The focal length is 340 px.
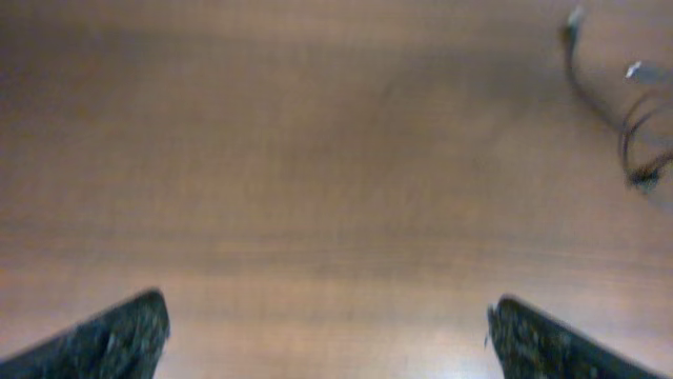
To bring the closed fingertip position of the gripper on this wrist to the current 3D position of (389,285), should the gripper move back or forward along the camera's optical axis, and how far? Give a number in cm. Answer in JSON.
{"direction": "forward", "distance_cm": 27.0}

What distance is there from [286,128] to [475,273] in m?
0.264

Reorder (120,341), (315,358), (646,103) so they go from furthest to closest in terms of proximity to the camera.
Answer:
1. (646,103)
2. (315,358)
3. (120,341)

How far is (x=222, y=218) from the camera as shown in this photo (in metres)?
0.363

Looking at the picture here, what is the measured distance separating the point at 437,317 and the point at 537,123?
0.847 ft

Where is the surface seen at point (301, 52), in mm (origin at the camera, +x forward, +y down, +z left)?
(402, -163, 43)

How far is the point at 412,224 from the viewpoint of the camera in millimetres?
377

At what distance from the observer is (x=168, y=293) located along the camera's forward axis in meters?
0.348

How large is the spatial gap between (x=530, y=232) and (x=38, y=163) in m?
0.544

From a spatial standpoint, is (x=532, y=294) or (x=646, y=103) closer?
(x=532, y=294)

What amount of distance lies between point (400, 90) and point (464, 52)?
98mm

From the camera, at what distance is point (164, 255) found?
35.3 centimetres

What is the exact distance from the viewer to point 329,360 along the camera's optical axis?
1.143 ft

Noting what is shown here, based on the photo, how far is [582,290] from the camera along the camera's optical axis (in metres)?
0.380

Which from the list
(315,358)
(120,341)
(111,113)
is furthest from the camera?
(111,113)

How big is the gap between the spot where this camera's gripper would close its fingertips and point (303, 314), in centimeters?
27.8

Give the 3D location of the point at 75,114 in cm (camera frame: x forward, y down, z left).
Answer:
(37.1, -8.3, 28.8)

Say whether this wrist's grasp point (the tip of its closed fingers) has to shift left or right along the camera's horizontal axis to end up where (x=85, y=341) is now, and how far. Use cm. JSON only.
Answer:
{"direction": "left", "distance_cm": 4.7}

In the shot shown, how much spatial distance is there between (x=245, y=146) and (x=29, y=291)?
10.12 inches

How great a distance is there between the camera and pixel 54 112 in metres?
0.370

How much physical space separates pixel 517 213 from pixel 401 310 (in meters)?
0.174

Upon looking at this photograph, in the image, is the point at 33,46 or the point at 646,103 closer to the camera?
the point at 33,46

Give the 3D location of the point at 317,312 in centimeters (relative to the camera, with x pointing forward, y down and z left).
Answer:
(35.5, 12.7, 2.1)

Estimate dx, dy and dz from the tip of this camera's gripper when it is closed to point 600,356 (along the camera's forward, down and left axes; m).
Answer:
(-0.032, -0.003, -0.050)

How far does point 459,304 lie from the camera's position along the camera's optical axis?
36.7 cm

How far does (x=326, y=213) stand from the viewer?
1.222ft

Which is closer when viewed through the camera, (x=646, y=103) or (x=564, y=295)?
(x=564, y=295)
